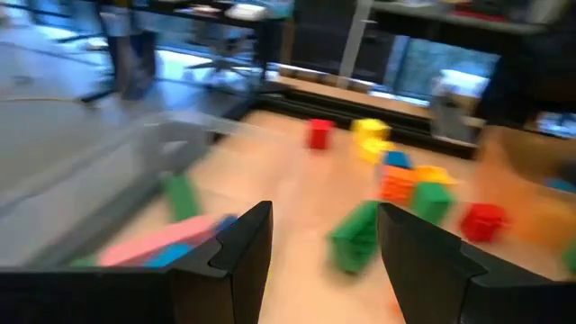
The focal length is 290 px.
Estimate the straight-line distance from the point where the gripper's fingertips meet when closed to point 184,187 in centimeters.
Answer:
20.0

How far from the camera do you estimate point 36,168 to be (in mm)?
1635

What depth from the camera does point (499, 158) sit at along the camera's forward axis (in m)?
0.29

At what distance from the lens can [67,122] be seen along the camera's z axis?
6.738 feet

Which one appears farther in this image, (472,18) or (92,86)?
(92,86)

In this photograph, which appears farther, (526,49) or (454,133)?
(454,133)

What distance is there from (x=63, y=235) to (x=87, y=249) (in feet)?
0.06

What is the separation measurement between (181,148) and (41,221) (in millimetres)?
134

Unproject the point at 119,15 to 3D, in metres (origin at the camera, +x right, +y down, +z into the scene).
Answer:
(-1.355, -1.181, 2.278)

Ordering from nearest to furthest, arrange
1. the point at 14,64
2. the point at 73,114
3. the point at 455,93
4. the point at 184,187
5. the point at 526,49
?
the point at 184,187 < the point at 526,49 < the point at 455,93 < the point at 73,114 < the point at 14,64

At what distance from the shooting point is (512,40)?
642mm

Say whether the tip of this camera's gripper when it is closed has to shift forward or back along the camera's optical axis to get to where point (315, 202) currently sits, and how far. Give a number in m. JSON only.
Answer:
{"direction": "forward", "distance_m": 0.197}

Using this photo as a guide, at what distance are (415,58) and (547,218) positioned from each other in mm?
3034

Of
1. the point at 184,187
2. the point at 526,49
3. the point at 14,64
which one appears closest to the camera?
the point at 184,187

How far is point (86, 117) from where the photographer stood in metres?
2.15

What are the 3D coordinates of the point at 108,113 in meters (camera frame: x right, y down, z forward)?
(-1.405, -0.395, 2.227)

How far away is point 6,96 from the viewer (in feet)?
7.43

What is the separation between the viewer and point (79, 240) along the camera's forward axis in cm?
21.8

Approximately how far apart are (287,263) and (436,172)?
0.678 feet

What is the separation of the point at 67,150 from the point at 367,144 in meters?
2.06

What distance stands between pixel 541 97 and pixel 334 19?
2.75 meters

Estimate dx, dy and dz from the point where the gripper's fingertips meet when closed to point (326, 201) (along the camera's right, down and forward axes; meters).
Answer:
(0.028, 0.019, 0.200)

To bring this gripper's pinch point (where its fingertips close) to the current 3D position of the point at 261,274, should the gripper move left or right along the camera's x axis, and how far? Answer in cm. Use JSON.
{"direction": "left", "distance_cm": 1.9}

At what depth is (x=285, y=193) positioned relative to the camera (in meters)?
0.31

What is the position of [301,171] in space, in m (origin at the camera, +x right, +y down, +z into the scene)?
(0.014, 0.008, 0.349)

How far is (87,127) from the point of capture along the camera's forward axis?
6.685 feet

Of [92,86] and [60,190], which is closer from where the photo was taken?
[60,190]
